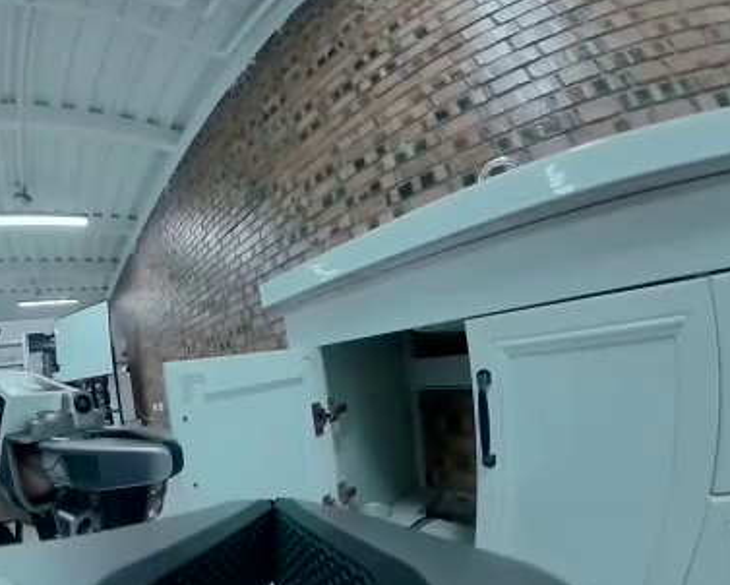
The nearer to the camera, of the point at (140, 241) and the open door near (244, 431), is the open door near (244, 431).
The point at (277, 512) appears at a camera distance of 0.08 m.
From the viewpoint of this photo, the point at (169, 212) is 2.25 m away.
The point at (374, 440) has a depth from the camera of 0.65 m.
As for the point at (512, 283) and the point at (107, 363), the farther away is the point at (107, 363).
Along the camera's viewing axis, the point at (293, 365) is 0.47 m out.
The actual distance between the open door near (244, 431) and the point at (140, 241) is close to 3.51 m.
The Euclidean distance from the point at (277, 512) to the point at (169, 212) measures 2.86 m.
